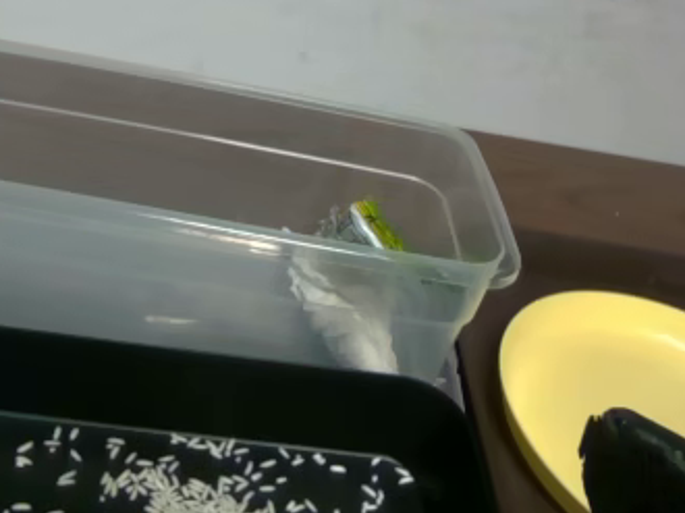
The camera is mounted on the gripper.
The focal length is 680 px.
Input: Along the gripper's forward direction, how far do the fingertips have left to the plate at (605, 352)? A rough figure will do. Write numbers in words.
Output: Two hundred thirty-two millimetres
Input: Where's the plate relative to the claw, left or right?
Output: Right
